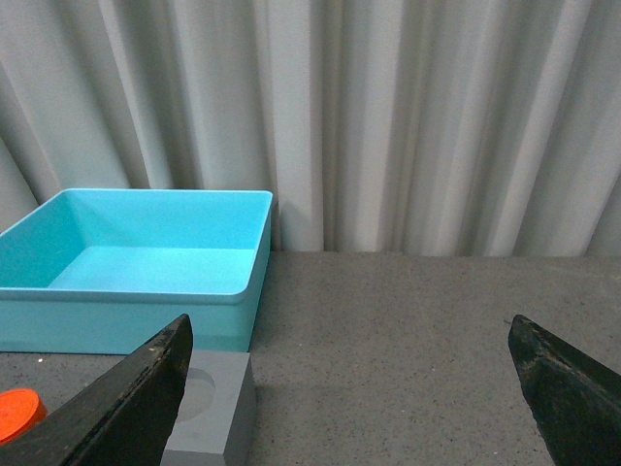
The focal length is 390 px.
Is the surface at (121, 186) further back in the scene than the surface at (128, 329)? Reply YES or NO. Answer: YES.
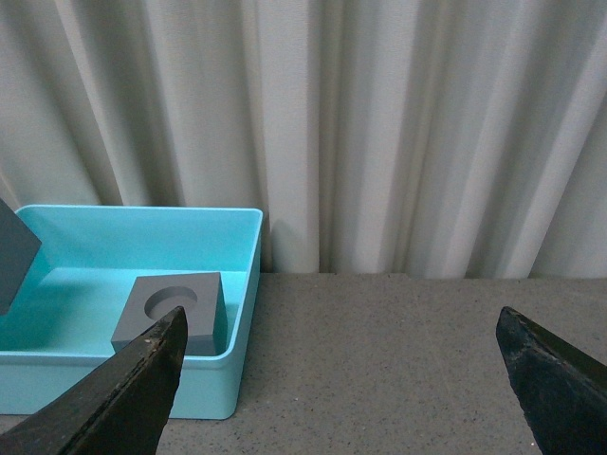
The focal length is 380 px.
Is the surface at (198, 236) further back in the scene than the surface at (250, 392)? Reply YES or NO. Answer: YES.
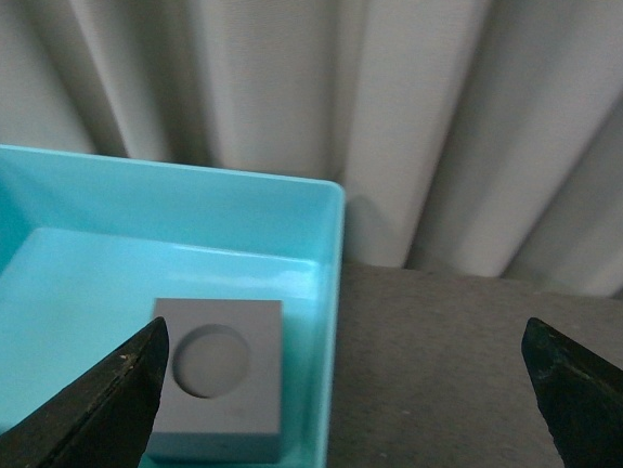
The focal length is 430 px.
Is the surface at (466, 181) further back in the scene than the surface at (539, 384)? Reply YES or NO. Answer: YES.
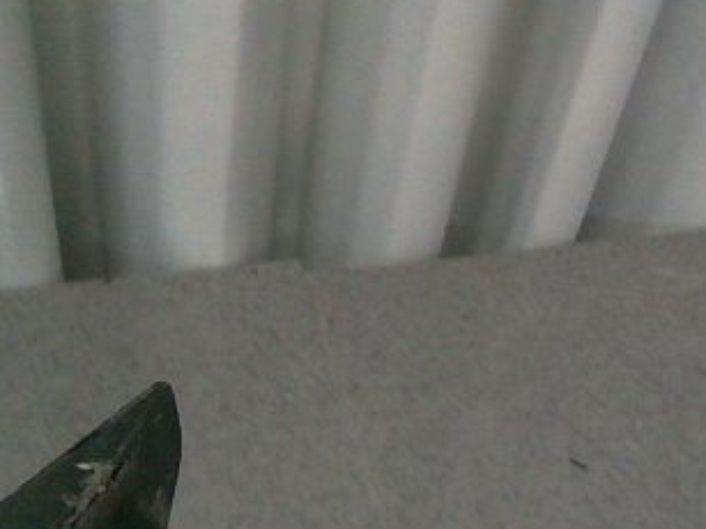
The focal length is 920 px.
Is the surface at (244, 203) further back in the scene than the surface at (661, 189)? Reply YES or NO. Answer: NO.
